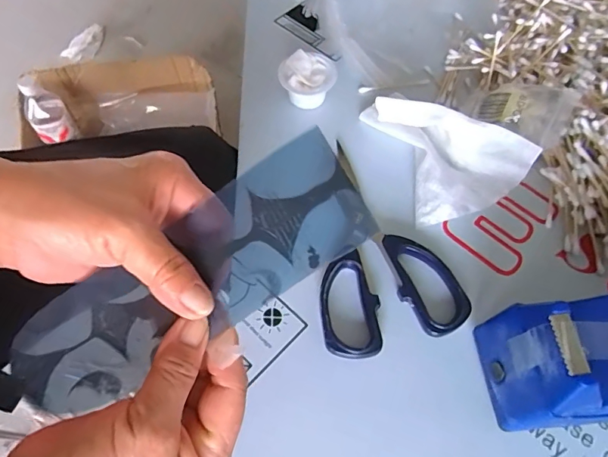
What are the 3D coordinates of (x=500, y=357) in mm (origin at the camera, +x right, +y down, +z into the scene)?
(128, 84, 291)

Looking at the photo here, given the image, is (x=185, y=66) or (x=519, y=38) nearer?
(x=519, y=38)

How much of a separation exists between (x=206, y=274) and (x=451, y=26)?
408mm

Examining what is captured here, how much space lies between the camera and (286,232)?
218 millimetres

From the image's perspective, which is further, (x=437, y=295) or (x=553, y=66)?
(x=553, y=66)

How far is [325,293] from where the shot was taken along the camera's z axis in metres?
0.33

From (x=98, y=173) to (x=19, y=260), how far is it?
5.6 centimetres

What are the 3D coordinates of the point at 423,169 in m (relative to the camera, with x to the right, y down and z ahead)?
(0.100, -0.049, 0.375)

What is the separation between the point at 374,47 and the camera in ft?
1.54

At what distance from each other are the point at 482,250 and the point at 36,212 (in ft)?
1.04

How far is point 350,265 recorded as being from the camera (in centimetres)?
35.0

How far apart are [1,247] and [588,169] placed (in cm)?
40.3

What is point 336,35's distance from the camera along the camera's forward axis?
0.48 meters

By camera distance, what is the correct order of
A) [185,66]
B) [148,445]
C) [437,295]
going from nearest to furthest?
[148,445] → [437,295] → [185,66]

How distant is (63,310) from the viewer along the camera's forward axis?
9.27 inches

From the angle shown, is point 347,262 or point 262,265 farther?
point 347,262

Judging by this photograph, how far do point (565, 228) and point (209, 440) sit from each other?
0.33 m

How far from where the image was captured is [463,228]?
37.8 centimetres

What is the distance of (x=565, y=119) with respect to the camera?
383mm

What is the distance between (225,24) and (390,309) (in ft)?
3.57

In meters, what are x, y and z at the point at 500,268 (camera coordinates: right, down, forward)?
(0.158, 0.033, 0.359)

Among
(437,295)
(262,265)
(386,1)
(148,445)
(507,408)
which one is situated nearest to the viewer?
(148,445)

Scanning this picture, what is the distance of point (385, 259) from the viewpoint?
35.2 centimetres
